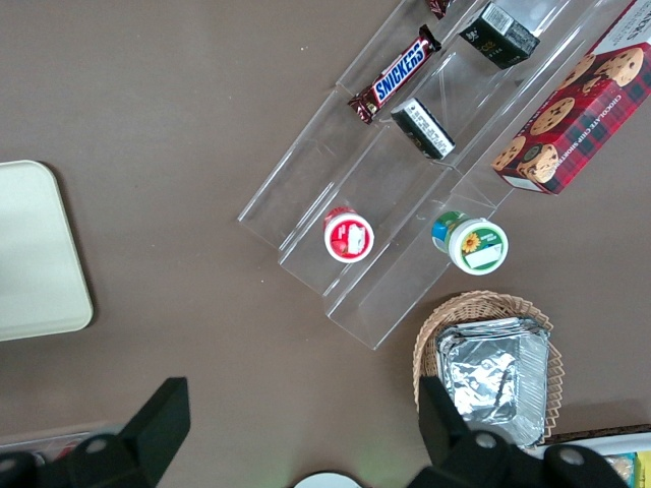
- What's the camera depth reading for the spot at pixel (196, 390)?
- Approximately 65.5 cm.
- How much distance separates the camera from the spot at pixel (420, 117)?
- Approximately 40.4 cm.
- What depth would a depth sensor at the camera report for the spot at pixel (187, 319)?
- Approximately 62.7 cm.
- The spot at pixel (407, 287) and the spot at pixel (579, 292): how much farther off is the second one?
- Approximately 11.3 cm.
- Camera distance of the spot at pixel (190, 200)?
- Approximately 58.6 cm.
